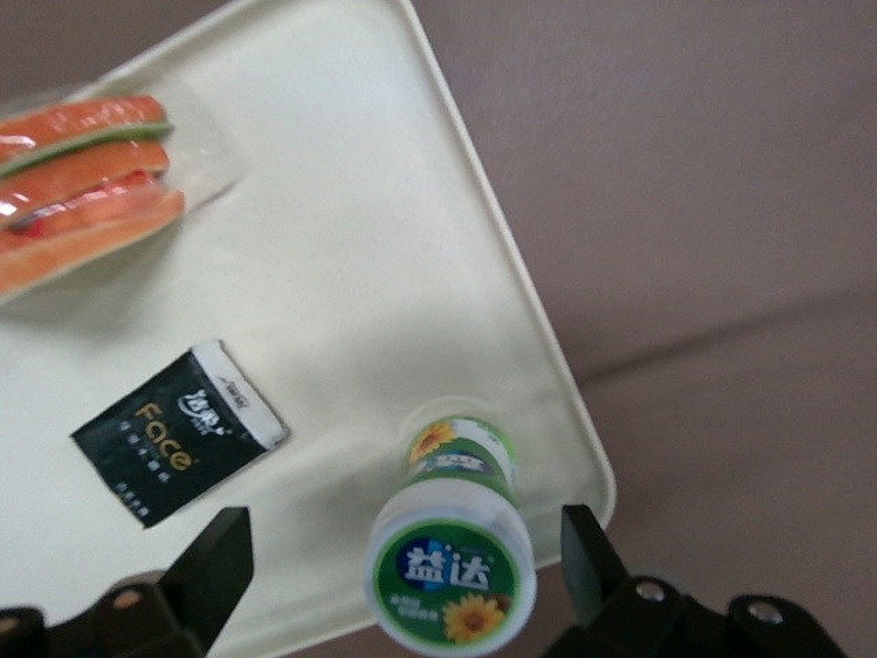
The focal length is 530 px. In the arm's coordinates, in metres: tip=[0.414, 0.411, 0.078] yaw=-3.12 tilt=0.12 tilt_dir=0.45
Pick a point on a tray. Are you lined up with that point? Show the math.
Tray: pixel (354, 270)
Going straight down, the gripper lands at: (416, 497)
Gap right in the image ≈ -0.038 m
Gap up in the image ≈ 0.065 m
Image right, in the arm's axes = (cos(yaw), sin(yaw)) = (cos(-3.12), sin(-3.12)) = (-1.000, -0.022)
Image up, in the arm's axes = (-sin(yaw), cos(yaw)) = (0.022, -1.000)
Move = gap right × image right + gap up × image up = -0.038 × (-1.000, -0.022) + 0.065 × (0.022, -1.000) = (0.039, -0.064) m
Target = tip + move = (0.414, 0.411) + (0.039, -0.064) = (0.453, 0.347) m
Distance to move = √(0.039² + (-0.064)²) = 0.075 m
Lined up (within 0.02 m)? 0.075 ≥ 0.02, so no
